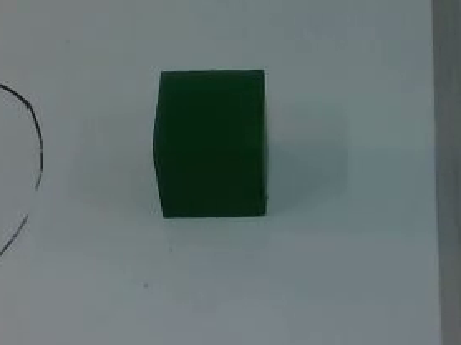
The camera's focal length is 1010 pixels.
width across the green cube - 0.05 m
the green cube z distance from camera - 0.44 m
